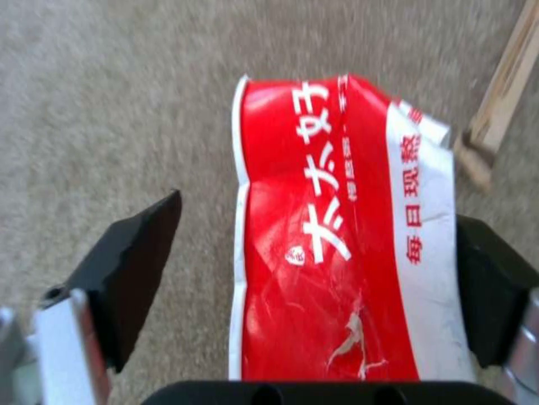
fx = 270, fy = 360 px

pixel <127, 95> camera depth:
7 inches
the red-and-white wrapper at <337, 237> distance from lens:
4 inches
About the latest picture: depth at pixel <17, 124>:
7 inches
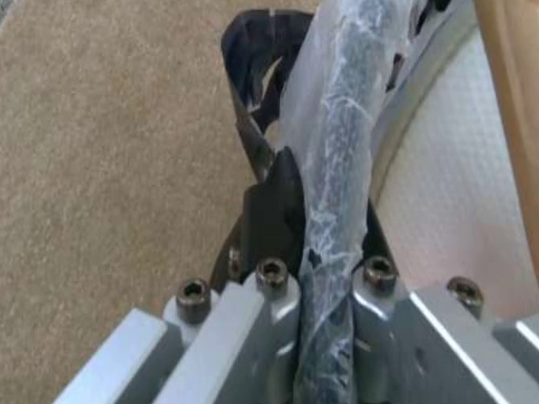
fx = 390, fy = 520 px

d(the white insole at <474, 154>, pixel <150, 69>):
14 inches
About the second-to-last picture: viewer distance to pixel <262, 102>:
5 inches
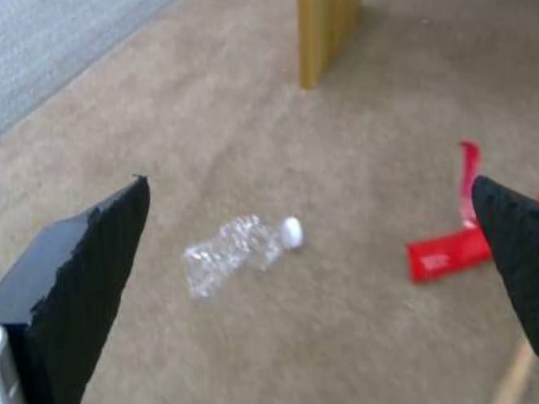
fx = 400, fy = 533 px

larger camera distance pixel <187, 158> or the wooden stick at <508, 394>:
Pixel <187, 158>
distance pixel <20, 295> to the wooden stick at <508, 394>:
17 inches
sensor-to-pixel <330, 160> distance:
26 inches
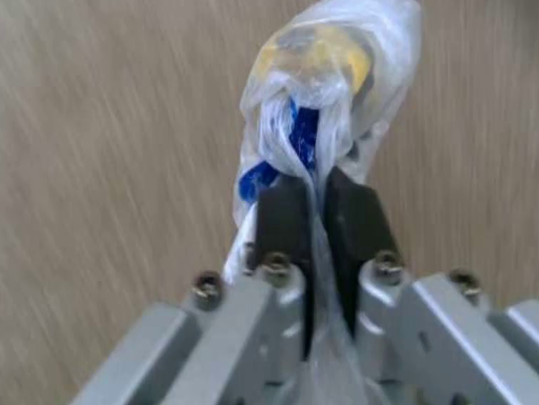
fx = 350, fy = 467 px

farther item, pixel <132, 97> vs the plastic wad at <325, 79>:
Pixel <132, 97>
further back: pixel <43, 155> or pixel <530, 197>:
Pixel <43, 155>
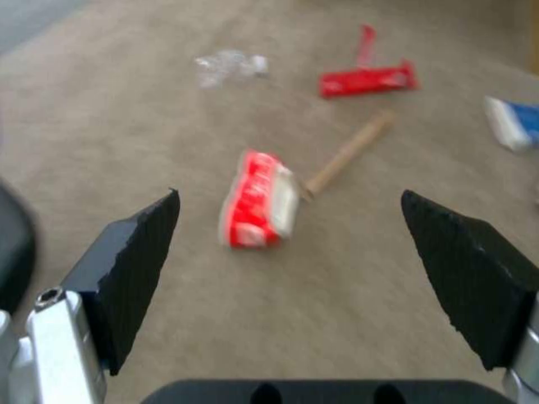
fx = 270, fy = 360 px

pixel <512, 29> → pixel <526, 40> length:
2 inches
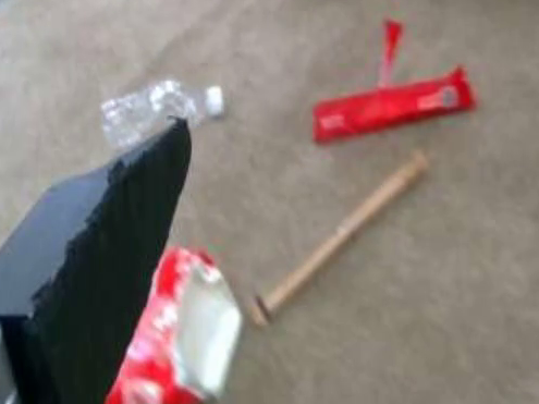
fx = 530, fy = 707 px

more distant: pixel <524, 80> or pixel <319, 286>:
Pixel <524, 80>
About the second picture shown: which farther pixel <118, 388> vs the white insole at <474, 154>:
The white insole at <474, 154>
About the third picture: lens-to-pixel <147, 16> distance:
46 inches
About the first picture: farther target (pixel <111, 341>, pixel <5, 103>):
Pixel <5, 103>
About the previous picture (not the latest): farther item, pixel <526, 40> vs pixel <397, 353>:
Pixel <526, 40>
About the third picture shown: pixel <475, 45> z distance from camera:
34 inches
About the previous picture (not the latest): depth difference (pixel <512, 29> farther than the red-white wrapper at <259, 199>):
11 inches
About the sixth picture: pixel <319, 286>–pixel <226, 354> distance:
4 inches
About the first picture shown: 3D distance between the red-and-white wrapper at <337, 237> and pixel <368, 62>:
4 inches
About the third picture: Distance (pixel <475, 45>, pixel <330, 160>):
18 inches
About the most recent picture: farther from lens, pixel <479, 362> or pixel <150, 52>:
Pixel <150, 52>
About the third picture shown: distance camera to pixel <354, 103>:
30 inches
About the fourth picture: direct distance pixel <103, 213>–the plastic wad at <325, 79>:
5 inches
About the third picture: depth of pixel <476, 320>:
18 inches
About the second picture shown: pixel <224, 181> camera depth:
16 inches
